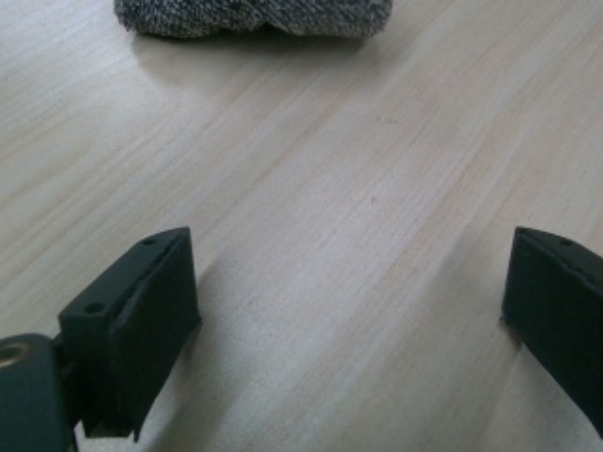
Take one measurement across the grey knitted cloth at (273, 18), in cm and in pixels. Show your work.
Real size ≈ 9.5 cm
Edges: (119, 18), (387, 18)
Size in the image = 387 - 119 = 268 px
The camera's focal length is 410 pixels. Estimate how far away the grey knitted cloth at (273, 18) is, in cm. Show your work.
Depth = focal length × real size / size in the image = 410 × 9.5 / 268 = 14.5 cm
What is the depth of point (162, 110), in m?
0.138
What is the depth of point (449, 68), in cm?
14.8
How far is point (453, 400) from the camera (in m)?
0.096
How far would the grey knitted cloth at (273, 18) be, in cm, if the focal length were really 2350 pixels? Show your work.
Depth = focal length × real size / size in the image = 2350 × 9.5 / 268 = 83.3 cm
